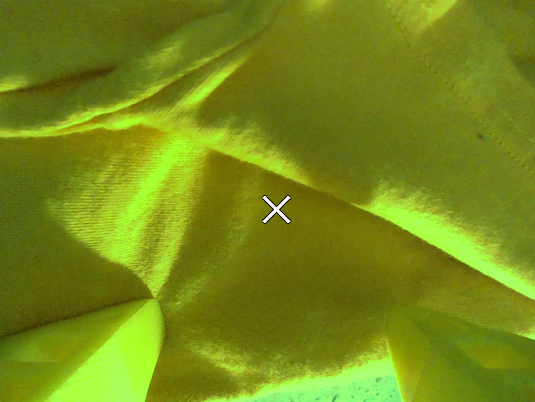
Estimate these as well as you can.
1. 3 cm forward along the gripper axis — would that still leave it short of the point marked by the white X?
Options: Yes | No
No
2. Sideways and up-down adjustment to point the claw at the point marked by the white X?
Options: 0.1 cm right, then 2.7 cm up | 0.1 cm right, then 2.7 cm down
0.1 cm right, then 2.7 cm up
